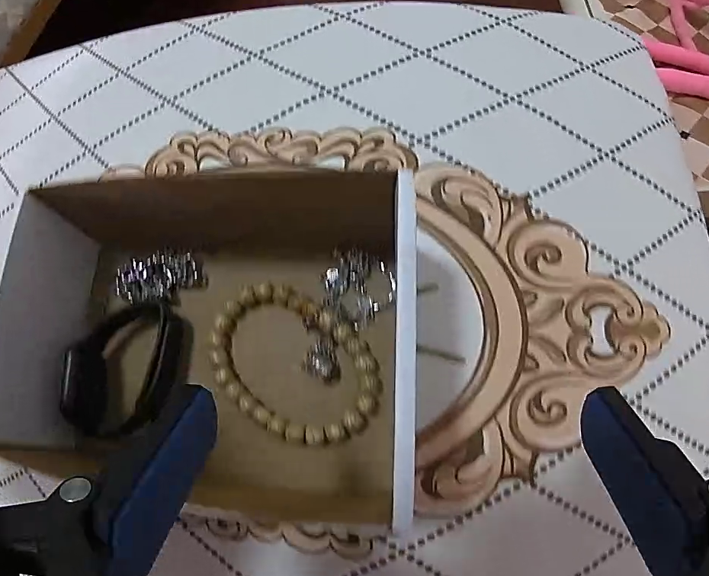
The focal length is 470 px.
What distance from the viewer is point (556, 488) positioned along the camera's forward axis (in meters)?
0.181

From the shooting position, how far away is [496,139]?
9.18 inches

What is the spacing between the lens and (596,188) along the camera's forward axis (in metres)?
0.219

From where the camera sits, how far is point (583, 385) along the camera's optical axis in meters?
0.193

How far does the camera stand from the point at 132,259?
22.9 cm

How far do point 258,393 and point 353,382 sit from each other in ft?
0.142

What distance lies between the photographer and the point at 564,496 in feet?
0.588

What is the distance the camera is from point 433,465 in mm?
191

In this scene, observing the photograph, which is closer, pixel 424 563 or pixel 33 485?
pixel 424 563

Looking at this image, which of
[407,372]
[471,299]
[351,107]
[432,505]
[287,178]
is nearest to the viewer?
[407,372]

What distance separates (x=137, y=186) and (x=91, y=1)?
50.37 inches

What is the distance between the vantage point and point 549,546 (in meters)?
0.173

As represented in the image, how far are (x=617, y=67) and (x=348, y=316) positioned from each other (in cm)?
22.9

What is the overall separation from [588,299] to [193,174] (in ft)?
0.599

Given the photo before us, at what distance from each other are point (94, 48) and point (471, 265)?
1.075 ft

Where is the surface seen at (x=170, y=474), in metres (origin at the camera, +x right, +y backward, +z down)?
(-0.039, -0.087, 0.039)

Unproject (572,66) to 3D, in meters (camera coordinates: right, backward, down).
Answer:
(0.133, -0.243, -0.136)

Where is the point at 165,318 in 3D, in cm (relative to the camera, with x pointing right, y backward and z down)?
(-8.8, -20.6, 1.5)

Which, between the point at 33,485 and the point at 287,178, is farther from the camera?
the point at 33,485

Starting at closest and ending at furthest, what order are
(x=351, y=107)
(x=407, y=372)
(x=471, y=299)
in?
1. (x=407, y=372)
2. (x=471, y=299)
3. (x=351, y=107)

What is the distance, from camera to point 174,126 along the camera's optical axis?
25.8 centimetres

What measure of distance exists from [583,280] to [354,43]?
19.4 cm

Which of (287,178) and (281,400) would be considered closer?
(287,178)
